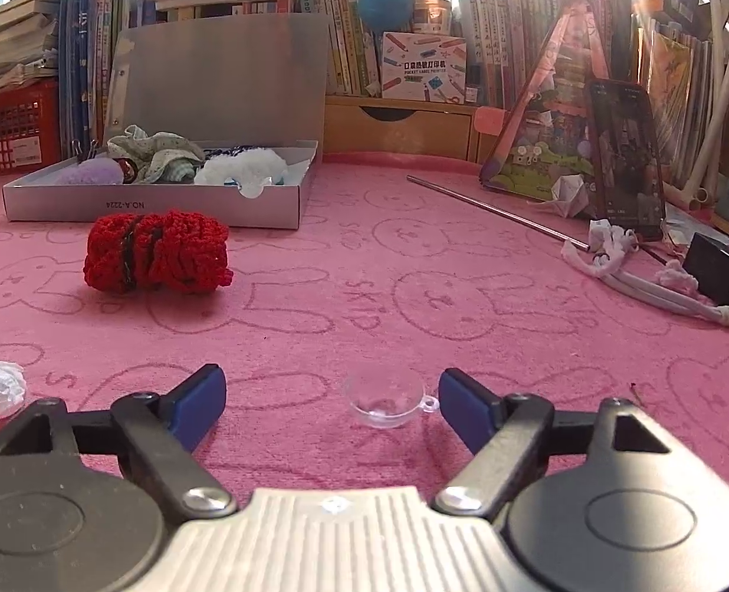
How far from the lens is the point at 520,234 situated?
361mm

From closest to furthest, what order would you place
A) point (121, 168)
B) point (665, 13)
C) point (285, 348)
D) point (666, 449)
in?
point (666, 449) < point (285, 348) < point (121, 168) < point (665, 13)

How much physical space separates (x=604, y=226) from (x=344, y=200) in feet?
0.795

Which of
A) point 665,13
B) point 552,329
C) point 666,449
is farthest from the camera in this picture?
point 665,13

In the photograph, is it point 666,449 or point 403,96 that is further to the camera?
point 403,96

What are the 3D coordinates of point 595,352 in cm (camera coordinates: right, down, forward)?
(12.3, 3.1, 21.0)

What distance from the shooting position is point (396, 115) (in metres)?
0.556

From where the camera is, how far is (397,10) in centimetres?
50.3

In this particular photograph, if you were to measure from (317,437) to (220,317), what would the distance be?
9.4 centimetres

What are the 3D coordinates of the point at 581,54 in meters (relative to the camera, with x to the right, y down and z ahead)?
(0.240, -0.255, 0.381)

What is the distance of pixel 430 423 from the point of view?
0.164m

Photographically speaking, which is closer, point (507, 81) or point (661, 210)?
point (661, 210)

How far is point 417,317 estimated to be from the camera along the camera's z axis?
23.4 centimetres

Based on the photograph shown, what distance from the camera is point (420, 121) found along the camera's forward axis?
55.9cm

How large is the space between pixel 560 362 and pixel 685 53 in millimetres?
636

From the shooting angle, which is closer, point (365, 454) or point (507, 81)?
point (365, 454)

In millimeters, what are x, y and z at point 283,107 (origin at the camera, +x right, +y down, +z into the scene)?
(-101, -240, 515)

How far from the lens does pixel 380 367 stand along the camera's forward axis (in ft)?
0.634

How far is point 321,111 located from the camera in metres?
0.515

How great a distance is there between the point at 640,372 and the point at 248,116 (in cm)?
51.4

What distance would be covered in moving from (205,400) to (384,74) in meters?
0.541

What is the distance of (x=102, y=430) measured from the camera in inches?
2.94

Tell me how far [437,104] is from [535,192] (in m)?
0.191
